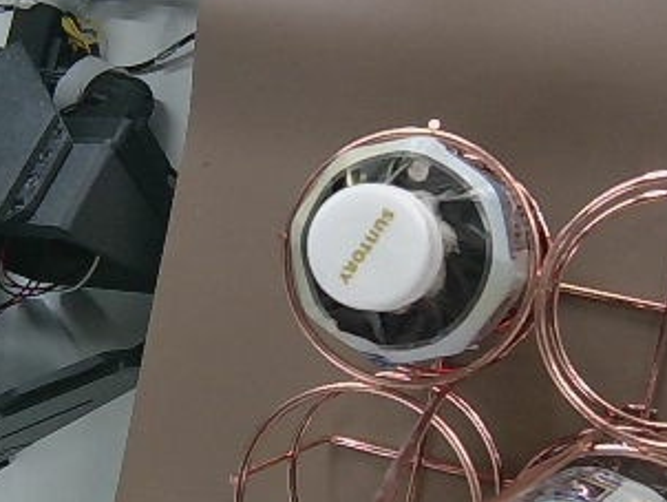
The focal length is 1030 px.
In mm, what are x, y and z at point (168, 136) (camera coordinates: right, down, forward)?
(-95, -66, 594)

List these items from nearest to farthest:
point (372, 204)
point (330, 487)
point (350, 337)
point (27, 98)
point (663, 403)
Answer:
point (372, 204), point (350, 337), point (663, 403), point (330, 487), point (27, 98)

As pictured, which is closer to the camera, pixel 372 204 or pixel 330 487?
pixel 372 204

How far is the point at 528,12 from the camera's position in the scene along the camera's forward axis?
0.448 metres

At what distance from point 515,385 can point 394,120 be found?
0.128 m

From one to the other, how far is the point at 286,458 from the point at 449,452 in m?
0.079

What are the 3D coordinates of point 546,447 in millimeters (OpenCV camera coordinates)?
(89, 82, 429)

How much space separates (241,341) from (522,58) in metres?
0.177

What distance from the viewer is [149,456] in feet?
1.588

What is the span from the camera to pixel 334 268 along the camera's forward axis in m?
0.251

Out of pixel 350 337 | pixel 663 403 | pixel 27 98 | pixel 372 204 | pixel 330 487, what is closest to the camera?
pixel 372 204

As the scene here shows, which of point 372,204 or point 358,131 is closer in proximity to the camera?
point 372,204

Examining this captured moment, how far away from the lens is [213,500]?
0.475 meters

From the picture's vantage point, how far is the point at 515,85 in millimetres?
448

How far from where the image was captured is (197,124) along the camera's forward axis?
1.588 feet

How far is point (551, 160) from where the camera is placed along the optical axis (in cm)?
44.2

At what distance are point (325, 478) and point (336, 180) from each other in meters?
0.222

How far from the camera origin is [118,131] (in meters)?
0.508

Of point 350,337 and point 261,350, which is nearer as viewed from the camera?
point 350,337

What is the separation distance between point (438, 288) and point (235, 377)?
23.0 cm

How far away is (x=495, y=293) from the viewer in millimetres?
279

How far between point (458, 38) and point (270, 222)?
116 millimetres

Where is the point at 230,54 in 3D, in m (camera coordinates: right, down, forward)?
(-0.048, -0.091, 0.481)
